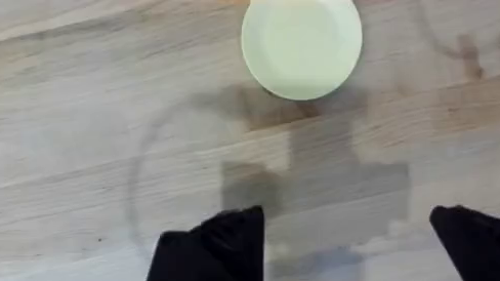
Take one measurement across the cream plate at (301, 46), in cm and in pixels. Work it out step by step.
Real size ≈ 11.4 cm
Opposite edges: (242, 50), (361, 50)
Apparent size = 361 − 242 = 119 px
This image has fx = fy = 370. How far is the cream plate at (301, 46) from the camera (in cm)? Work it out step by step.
Depth = focal length × real size ÷ apparent size = 370 × 11.4 ÷ 119 = 35.4 cm
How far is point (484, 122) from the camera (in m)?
0.374
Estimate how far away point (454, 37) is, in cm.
36.2
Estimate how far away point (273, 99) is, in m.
0.371
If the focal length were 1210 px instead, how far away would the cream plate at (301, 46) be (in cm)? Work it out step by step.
Depth = focal length × real size ÷ apparent size = 1210 × 11.4 ÷ 119 = 115.9 cm
